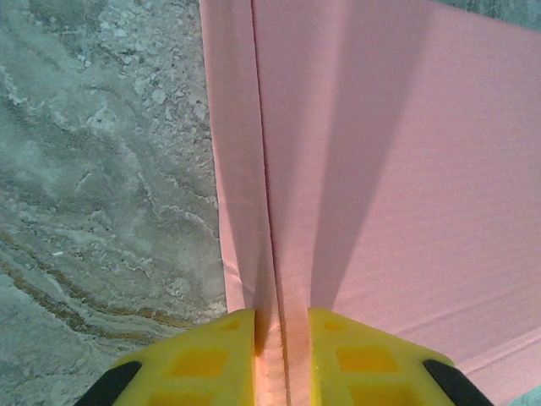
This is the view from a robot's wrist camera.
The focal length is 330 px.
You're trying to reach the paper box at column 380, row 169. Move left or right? Right
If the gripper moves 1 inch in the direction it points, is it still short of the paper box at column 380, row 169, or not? Yep
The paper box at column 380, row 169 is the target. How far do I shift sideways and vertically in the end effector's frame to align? Right: 4.2 cm and up: 2.6 cm
